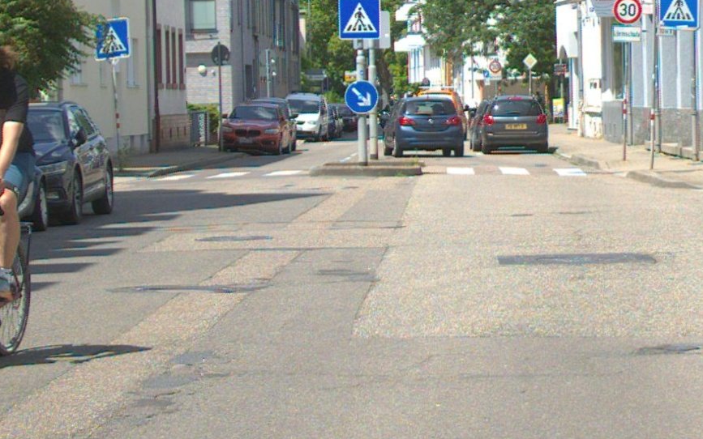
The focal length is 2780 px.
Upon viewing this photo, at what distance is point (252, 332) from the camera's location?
660 inches

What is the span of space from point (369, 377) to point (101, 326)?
372cm

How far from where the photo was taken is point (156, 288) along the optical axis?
67.0 feet

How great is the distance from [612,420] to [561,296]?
6828 millimetres

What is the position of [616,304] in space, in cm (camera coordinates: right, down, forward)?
(177, 57, 1848)

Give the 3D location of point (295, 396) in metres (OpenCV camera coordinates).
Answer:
(-0.27, 0.84, 13.37)

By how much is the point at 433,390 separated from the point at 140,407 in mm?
1551

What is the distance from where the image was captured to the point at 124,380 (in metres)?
14.1

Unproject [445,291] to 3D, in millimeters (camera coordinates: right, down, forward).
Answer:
(671, 514, 19847)

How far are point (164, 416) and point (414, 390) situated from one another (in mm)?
1523

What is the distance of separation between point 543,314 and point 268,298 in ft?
7.82

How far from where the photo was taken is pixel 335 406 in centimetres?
1295

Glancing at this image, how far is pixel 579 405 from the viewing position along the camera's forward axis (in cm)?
1305

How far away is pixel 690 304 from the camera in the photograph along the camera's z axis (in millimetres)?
18395

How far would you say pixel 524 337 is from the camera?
54.2 ft

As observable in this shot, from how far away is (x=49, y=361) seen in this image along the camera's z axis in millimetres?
15346

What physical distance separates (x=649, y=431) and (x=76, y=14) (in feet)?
144

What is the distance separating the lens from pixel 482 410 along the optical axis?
1288 cm
